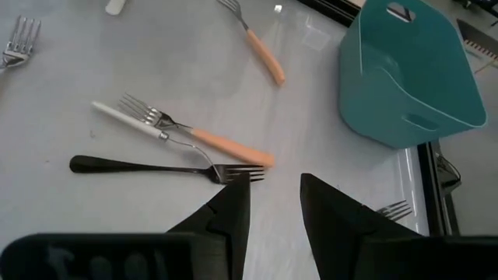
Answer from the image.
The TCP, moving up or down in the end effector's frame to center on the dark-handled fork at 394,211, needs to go 0.18 m down.
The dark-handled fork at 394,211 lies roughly 0.36 m from the fingertips.
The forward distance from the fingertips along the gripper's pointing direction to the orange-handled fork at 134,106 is 0.21 m.
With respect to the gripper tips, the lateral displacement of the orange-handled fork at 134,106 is 0.16 m to the left.
